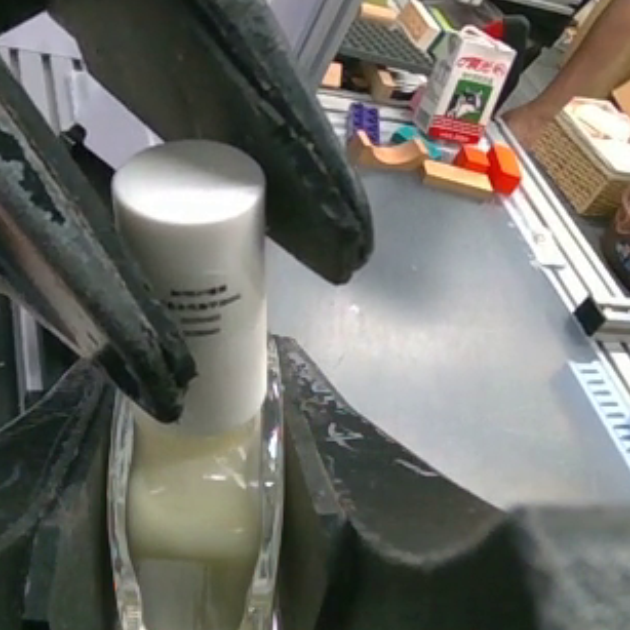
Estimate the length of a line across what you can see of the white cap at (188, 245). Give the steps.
Actual span ≈ 3.3 cm
Endpoints: (187, 140), (192, 431)
Apparent span = √((192 - 187)² + (431 - 140)²) = 291 px
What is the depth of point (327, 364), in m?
0.658
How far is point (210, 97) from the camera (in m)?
0.091
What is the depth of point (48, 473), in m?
0.090
